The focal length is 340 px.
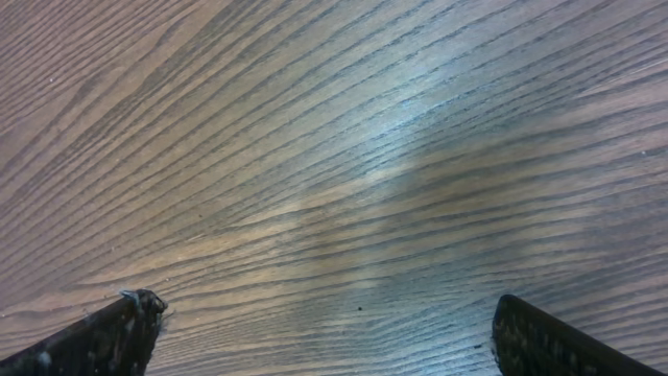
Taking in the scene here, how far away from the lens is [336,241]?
7.05 inches

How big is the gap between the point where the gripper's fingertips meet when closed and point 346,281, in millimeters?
87

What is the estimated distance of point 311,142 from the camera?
0.580 feet

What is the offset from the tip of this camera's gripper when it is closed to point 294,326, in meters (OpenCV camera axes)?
(-0.020, 0.045, 0.097)

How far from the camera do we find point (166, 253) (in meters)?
0.213

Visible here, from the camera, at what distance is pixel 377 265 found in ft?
0.570

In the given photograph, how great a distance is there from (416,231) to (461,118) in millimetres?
57

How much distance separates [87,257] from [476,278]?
0.251 metres

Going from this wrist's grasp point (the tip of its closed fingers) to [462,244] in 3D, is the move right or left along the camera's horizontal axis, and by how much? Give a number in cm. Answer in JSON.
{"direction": "right", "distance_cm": 6.3}

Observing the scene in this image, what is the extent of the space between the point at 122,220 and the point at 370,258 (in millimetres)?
165

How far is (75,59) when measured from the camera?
0.218 m

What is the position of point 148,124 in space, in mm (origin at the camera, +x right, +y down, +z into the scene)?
(-112, -38, 207)

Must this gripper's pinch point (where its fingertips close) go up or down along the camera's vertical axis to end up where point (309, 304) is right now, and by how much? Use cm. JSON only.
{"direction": "down", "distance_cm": 3.1}

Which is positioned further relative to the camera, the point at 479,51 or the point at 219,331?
the point at 219,331

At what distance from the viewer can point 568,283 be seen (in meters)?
0.149

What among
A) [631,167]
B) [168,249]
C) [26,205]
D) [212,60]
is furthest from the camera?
[26,205]

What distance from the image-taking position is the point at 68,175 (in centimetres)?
23.1

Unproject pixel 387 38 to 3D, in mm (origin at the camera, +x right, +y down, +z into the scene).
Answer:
(27, -70, 160)

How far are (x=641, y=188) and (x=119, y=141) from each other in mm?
275

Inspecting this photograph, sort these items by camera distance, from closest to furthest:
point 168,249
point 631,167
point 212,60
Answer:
point 631,167
point 212,60
point 168,249

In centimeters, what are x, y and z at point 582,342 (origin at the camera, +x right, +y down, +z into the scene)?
(5.0, 3.1, 6.7)

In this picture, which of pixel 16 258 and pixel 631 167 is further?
pixel 16 258

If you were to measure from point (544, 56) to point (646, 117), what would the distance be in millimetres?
46

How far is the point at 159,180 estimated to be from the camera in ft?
0.685

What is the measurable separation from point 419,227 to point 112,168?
7.70 inches

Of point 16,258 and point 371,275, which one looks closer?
point 371,275

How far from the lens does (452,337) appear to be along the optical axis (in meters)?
0.166
